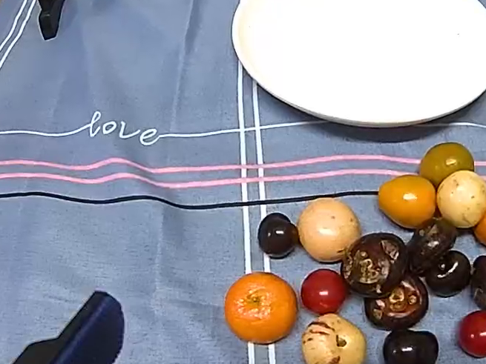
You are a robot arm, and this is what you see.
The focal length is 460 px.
The span of the orange at [260, 303] from edge to edge is 4.5 cm.
The estimated distance from the orange at [260, 303] to the white plate at [355, 39] is 28.4 cm.
